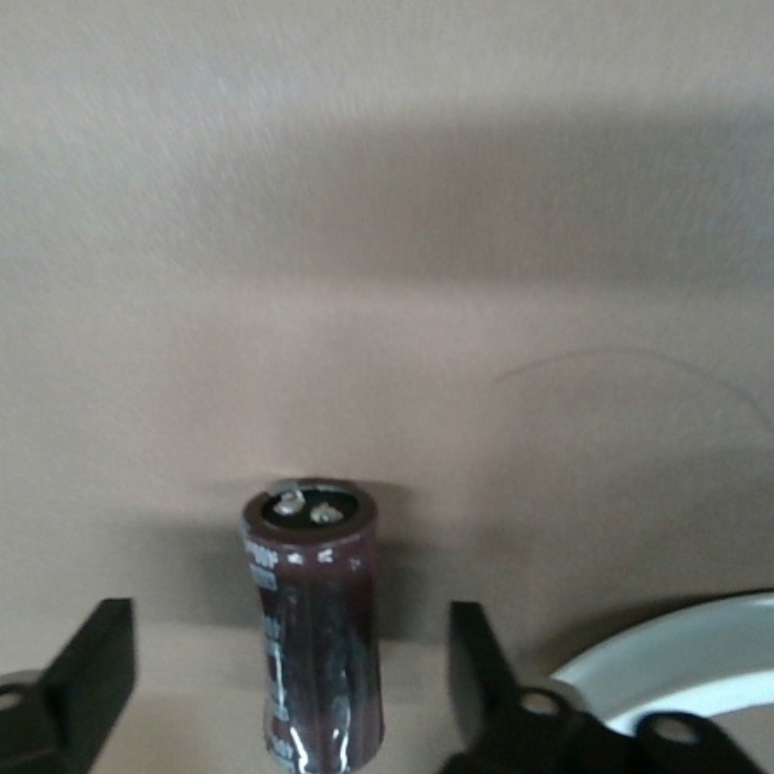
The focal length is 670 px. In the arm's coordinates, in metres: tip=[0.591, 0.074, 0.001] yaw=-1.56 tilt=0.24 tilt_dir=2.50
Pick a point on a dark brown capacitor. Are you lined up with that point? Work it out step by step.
Dark brown capacitor: pixel (315, 624)
Going straight down, the gripper lands at: (290, 649)
Offset right in the picture: about 0.010 m
Offset up in the picture: about 0.020 m
Picture right, in the arm's axes = (cos(yaw), sin(yaw)) = (cos(-1.56), sin(-1.56)) = (0.011, -1.000)
Picture up, in the arm's axes = (-sin(yaw), cos(yaw)) = (1.000, 0.011)
Move = offset right * picture right + offset up * picture up = 0.010 * (0.011, -1.000) + 0.020 * (1.000, 0.011) = (0.020, -0.010) m
Goal = tip + move = (0.591, 0.074) + (0.020, -0.010) = (0.611, 0.064) m
Distance to move = sqrt(0.020^2 + (-0.010)^2) = 0.022 m
Lined up (within 0.02 m)? 0.022 >= 0.02, so no
